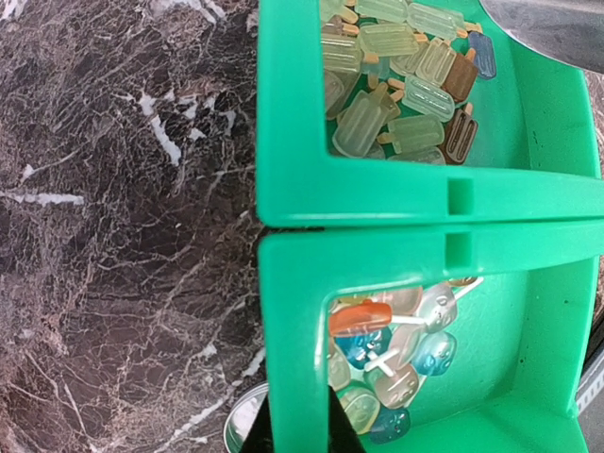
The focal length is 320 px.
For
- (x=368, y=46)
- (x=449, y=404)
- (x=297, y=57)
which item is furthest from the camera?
(x=449, y=404)

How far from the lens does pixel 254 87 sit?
13.9 centimetres

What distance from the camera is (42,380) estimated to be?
0.15 m

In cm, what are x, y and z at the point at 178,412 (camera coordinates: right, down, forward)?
(-6.9, 11.1, 16.4)

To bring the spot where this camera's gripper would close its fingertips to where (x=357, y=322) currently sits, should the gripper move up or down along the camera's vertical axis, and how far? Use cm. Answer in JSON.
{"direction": "up", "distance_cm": 1.8}

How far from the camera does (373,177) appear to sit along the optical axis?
0.05m

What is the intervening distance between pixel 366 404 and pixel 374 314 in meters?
0.05

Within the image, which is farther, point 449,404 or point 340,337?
point 449,404

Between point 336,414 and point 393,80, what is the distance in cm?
12.8

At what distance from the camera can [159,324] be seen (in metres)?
0.15

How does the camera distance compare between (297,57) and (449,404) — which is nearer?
(297,57)

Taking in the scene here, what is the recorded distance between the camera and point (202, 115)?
139mm

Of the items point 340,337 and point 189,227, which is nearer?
point 340,337

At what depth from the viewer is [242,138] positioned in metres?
0.14

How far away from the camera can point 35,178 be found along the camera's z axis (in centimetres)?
13.3

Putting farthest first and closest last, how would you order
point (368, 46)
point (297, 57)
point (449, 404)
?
point (449, 404)
point (368, 46)
point (297, 57)

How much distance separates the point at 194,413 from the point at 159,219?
11.7 cm

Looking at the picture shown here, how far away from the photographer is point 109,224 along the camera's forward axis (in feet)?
0.47

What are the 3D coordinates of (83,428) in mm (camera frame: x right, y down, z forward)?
(-146, 139, 161)

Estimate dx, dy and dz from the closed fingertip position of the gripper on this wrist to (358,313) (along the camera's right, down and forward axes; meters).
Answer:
(0.022, -0.021, 0.027)

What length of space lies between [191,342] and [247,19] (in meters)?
0.17

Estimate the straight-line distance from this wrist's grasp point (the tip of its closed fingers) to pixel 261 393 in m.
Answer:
0.09

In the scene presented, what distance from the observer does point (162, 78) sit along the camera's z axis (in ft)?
0.44

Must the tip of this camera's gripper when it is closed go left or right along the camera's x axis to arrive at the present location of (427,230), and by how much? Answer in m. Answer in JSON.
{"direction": "right", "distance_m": 0.021}

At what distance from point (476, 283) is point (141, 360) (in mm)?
181

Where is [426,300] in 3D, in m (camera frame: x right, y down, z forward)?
(0.057, 0.032, 0.130)

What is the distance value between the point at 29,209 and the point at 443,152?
21.2 centimetres
